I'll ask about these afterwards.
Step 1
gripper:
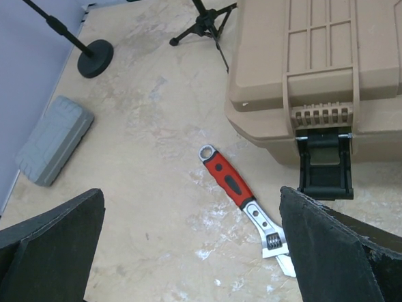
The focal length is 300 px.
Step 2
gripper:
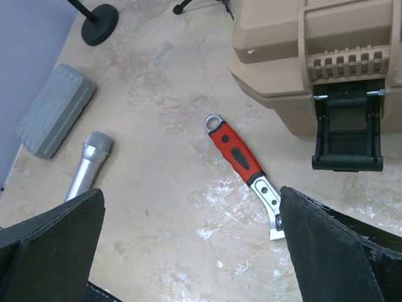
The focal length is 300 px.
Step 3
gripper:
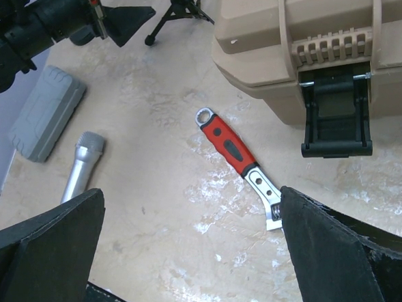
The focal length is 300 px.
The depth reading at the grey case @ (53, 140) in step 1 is sixty-six centimetres.
